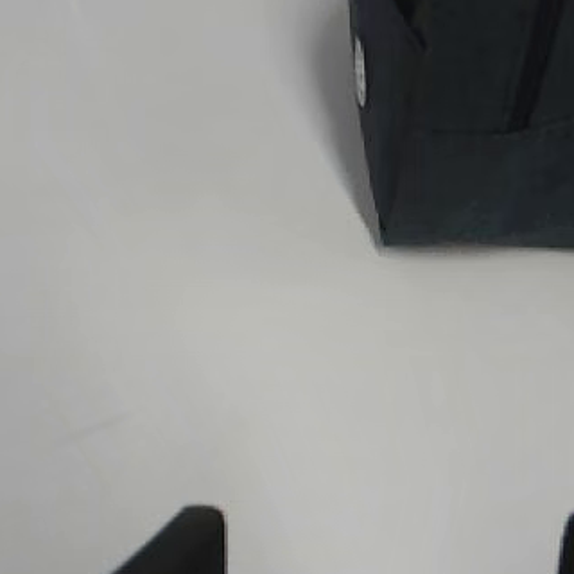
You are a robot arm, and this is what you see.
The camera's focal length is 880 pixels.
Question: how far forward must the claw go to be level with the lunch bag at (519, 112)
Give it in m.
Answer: 0.296

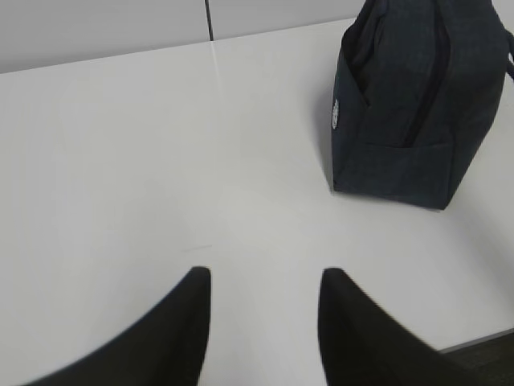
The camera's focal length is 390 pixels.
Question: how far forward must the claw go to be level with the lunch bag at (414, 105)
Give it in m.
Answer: 0.263

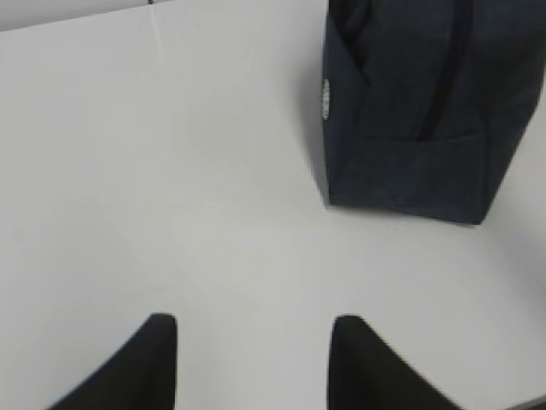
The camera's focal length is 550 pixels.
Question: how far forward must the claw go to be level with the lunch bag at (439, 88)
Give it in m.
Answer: 0.271

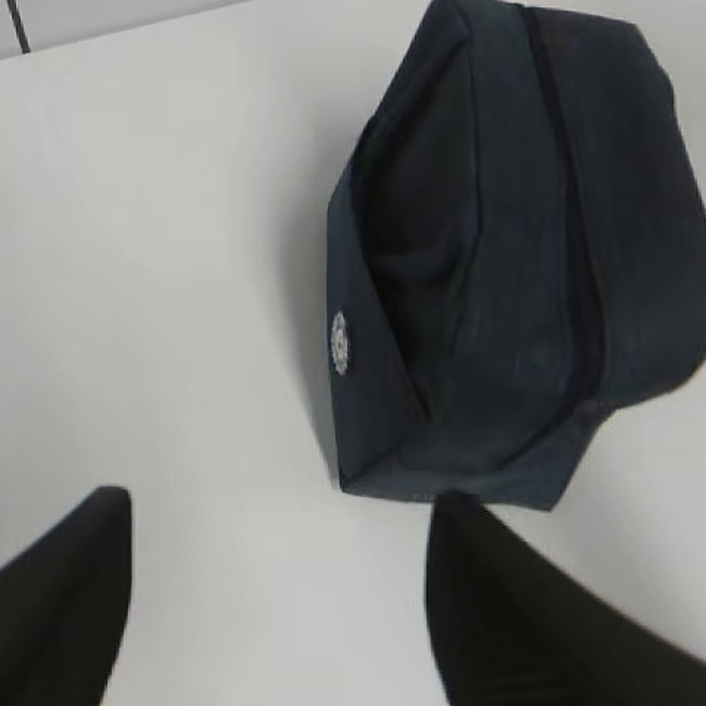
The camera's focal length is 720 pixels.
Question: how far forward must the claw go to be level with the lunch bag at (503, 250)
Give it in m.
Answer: 0.172

